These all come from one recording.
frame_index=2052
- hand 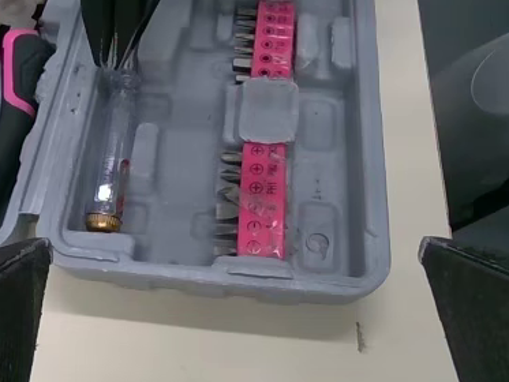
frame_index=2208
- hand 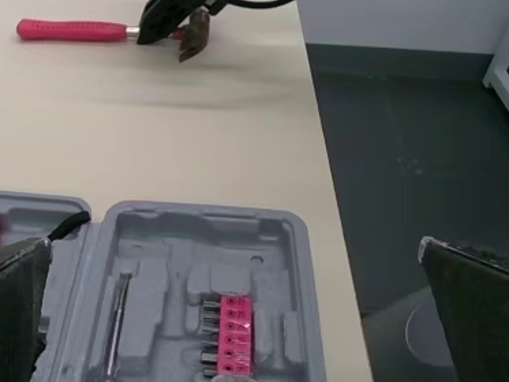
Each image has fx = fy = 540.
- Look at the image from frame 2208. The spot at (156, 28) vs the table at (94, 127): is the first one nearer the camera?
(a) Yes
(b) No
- b
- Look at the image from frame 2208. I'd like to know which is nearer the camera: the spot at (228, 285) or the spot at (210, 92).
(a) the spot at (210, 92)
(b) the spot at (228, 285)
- b
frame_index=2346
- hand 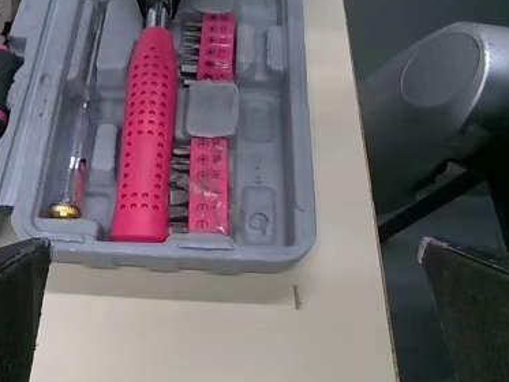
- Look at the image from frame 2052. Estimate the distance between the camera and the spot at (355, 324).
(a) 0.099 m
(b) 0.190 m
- b
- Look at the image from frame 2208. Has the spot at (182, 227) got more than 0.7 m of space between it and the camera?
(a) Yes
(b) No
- b
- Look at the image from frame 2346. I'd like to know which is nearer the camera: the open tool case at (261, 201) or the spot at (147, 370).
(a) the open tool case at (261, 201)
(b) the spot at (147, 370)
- b
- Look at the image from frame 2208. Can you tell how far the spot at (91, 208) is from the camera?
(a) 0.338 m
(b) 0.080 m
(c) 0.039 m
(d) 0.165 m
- a
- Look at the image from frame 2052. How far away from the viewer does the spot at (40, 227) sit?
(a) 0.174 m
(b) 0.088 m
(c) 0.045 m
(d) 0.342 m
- a
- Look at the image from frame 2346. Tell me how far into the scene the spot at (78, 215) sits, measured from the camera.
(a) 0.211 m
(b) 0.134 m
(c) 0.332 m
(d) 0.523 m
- a
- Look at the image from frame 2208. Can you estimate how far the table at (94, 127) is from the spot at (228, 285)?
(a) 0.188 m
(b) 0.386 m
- a
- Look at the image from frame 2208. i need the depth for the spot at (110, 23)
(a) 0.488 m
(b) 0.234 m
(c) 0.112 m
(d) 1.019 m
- a
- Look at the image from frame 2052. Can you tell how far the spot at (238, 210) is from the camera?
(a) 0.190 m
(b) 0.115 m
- a
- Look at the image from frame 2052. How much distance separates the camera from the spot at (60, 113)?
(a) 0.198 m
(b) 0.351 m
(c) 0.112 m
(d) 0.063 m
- a
